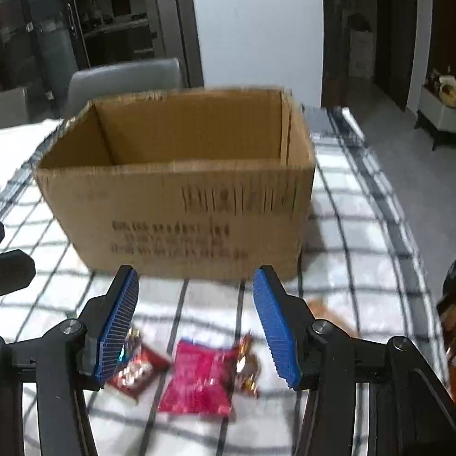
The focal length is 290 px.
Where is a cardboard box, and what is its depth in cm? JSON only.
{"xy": [197, 182], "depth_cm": 19.9}
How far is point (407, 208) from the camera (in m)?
1.241
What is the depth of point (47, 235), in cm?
37.8
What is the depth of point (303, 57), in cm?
118.0
